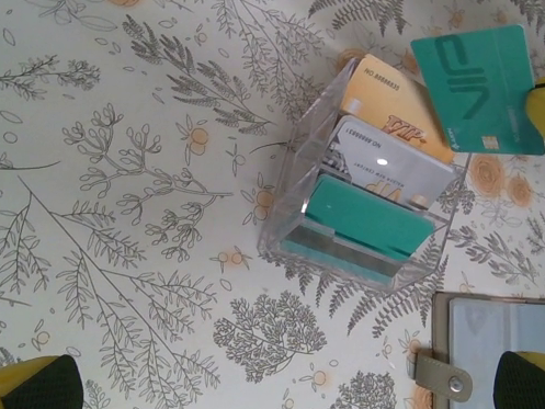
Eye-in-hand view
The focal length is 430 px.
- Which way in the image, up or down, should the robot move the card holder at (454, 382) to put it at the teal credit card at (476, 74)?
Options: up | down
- up
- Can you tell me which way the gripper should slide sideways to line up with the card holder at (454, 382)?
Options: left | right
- right
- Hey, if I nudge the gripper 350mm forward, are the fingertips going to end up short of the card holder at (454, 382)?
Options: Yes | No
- No
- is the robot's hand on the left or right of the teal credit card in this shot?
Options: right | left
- left
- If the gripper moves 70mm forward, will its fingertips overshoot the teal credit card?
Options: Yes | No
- No
